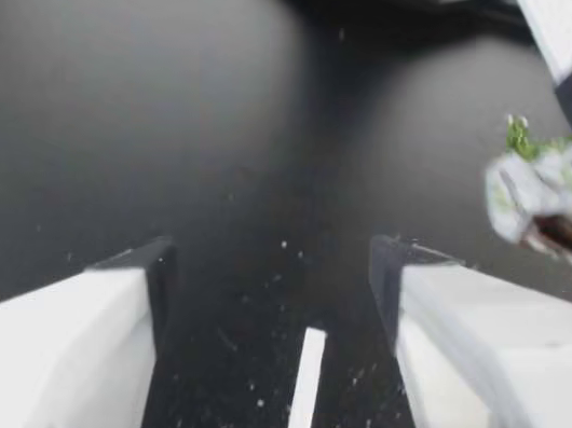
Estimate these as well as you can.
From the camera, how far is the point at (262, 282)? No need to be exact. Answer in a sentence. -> I'd estimate 33 centimetres.
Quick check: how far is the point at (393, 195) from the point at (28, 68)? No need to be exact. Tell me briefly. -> Approximately 22 centimetres.
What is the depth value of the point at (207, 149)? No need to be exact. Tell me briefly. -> Around 38 centimetres.
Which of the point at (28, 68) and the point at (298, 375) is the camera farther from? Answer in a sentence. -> The point at (28, 68), it's more distant.
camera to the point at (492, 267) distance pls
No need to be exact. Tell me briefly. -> Close to 36 centimetres.
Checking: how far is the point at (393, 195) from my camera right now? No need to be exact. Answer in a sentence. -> The point at (393, 195) sits about 39 centimetres away.
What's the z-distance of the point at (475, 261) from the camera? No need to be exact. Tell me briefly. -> 36 centimetres from the camera.
